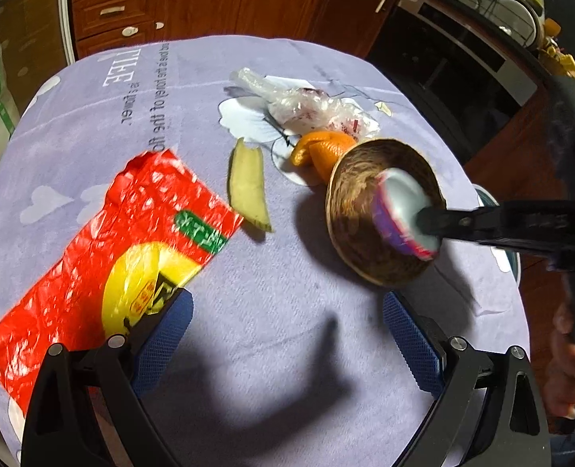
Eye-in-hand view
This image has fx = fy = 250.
1. the purple tablecloth seen at (293,345) further from lens than point (157,75)
No.
2. point (187,196) further from lens than the pale fruit peel seen at (248,184)
No.
3. point (150,52) further from lens than point (84,264)
Yes.
4. point (194,270) further from lens than point (295,264)
No.
5. Estimate how far the red snack wrapper seen at (122,242) lies from point (187,196) in the physical scene. [cm] Roughly is fine. Just the number.
5
6. Is the distance from the camera to point (352,280) greater than the distance to the red snack wrapper seen at (122,242)?
Yes.
